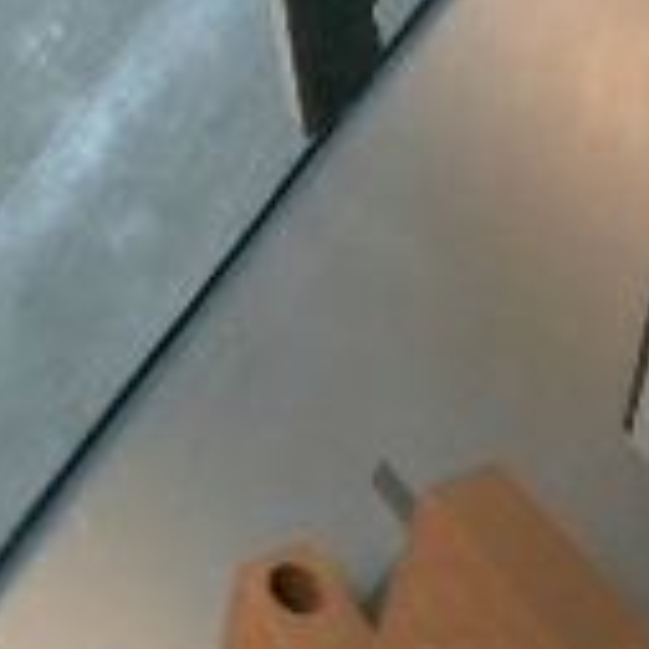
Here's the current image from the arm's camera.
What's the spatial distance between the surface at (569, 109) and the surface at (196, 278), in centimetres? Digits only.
17.8
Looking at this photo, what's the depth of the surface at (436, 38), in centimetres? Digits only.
38.7
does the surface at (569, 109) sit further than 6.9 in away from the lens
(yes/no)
Yes
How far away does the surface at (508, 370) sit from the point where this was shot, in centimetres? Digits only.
30.6
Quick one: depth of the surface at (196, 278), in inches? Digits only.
15.0
